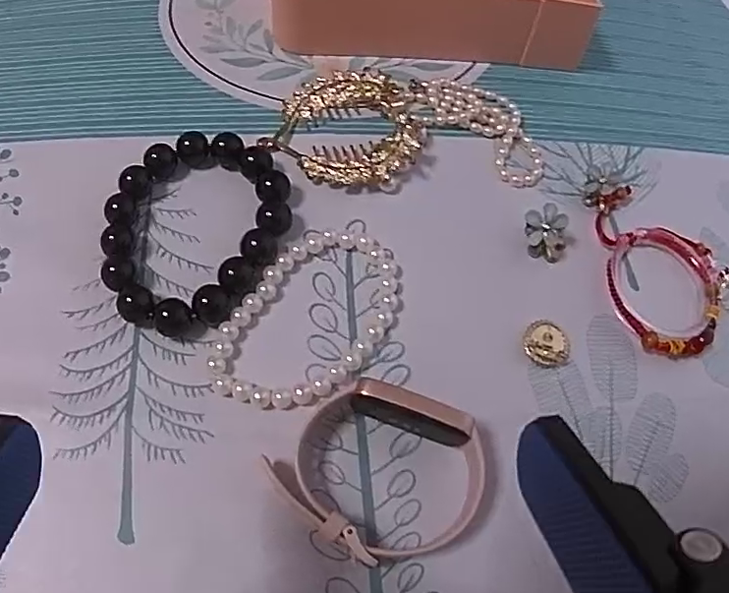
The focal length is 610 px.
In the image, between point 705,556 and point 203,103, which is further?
point 203,103

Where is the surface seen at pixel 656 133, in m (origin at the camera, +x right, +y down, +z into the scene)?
(0.172, -0.089, 0.313)

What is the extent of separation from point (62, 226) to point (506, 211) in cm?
20.2

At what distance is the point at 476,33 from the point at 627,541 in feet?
0.927

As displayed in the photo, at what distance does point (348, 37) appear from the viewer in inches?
11.74

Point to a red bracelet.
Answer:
[670, 290]

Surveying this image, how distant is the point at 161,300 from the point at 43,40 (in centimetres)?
19.5

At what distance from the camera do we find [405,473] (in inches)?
8.45

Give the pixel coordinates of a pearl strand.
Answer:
[494,125]

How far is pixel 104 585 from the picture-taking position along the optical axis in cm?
18.2

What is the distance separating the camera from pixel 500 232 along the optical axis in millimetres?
267

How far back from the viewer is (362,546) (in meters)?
0.199

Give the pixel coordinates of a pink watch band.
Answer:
(376, 488)

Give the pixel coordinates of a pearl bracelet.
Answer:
(312, 330)

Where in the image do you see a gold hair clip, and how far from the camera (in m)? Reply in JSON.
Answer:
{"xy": [355, 138], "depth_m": 0.283}

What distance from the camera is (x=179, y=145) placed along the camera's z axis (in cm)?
25.7

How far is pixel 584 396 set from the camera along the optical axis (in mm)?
236

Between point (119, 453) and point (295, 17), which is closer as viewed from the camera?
point (119, 453)

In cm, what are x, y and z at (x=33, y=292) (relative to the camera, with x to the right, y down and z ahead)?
(-13.8, 0.0, 22.8)

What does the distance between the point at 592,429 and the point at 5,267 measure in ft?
0.843

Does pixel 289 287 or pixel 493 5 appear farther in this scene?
pixel 493 5

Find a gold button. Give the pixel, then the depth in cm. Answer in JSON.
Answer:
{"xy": [544, 343], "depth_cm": 24.1}

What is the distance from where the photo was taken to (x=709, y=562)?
0.235 feet
